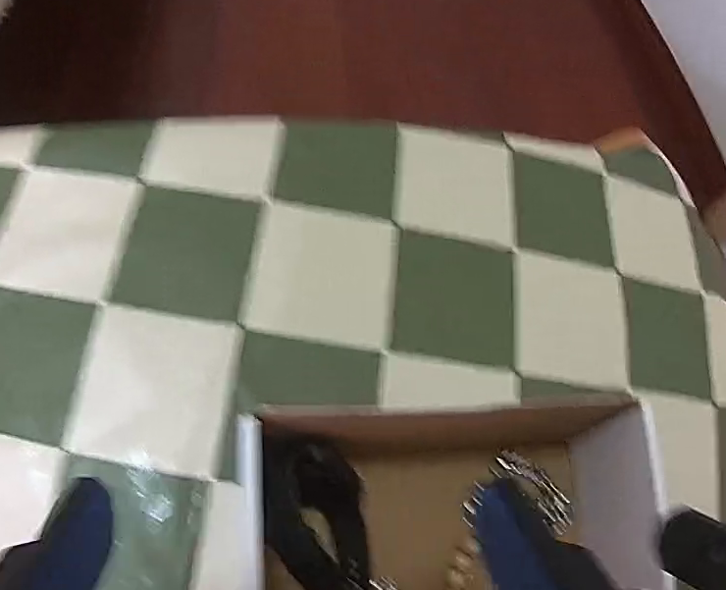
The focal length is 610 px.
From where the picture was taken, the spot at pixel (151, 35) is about 100.0 centimeters away.
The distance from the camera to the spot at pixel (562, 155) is 41.2 centimeters.
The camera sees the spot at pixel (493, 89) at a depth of 109.5 centimeters.
